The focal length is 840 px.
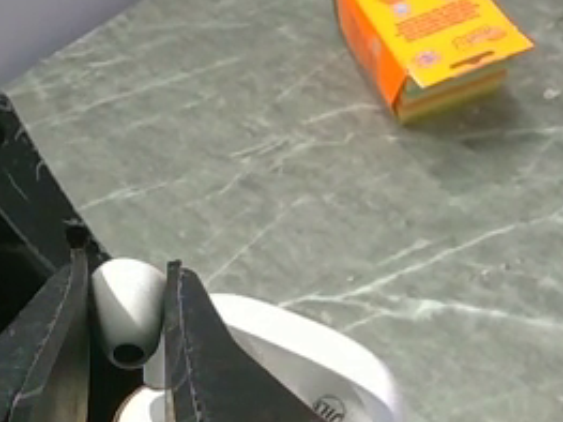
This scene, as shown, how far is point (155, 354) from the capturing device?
0.505 ft

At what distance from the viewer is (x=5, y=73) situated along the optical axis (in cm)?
72.6

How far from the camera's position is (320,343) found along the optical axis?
16.2cm

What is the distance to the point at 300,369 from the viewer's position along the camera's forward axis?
6.40 inches

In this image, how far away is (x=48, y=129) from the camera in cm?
64.4

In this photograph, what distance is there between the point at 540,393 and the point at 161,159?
29.3 centimetres

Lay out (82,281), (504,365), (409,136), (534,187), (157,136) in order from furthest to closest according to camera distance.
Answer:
1. (157,136)
2. (409,136)
3. (534,187)
4. (504,365)
5. (82,281)

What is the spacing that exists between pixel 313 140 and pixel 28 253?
0.415m

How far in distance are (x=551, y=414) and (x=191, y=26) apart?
411 millimetres

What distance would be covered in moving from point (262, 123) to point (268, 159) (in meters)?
0.036

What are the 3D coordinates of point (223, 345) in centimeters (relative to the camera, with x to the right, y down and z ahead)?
(-0.8, 1.7, 10.6)

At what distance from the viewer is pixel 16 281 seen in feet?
0.630

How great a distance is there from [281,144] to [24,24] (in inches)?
11.01

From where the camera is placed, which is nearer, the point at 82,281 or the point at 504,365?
the point at 82,281

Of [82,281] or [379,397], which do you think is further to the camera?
[379,397]

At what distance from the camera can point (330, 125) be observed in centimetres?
59.3

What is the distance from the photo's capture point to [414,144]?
1.865 feet

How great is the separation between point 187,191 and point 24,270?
390 millimetres

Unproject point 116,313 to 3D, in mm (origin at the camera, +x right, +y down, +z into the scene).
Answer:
(-28, 17, 139)

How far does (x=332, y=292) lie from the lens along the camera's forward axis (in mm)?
507

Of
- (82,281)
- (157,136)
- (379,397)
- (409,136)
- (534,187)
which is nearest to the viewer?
(82,281)

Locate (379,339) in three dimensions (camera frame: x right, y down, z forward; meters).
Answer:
(0.053, 0.071, 0.482)

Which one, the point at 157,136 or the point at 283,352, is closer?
the point at 283,352
